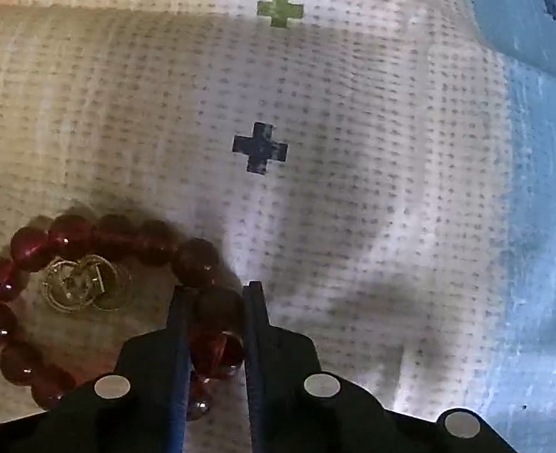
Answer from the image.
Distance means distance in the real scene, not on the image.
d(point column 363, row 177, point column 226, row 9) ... 7.7 cm.
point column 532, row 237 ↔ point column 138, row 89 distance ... 14.2 cm.
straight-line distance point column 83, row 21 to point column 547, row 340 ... 20.0 cm.
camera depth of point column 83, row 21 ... 14.1 cm.
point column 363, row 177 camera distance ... 13.7 cm.
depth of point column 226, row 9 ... 14.9 cm.
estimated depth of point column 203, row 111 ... 13.7 cm.
